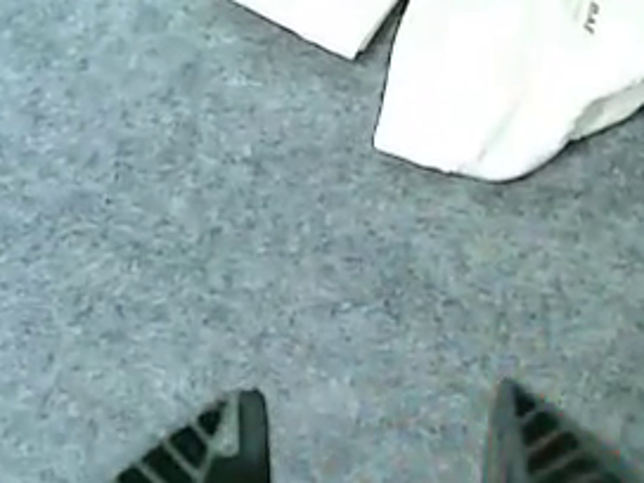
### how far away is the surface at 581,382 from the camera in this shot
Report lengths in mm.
Roughly 288 mm

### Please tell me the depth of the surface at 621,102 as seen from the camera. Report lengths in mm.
Roughly 305 mm

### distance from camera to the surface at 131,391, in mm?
Roughly 305 mm

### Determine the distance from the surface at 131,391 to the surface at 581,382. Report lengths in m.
Roughly 0.126 m

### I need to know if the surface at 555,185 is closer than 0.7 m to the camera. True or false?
True

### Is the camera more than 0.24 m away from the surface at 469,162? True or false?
True

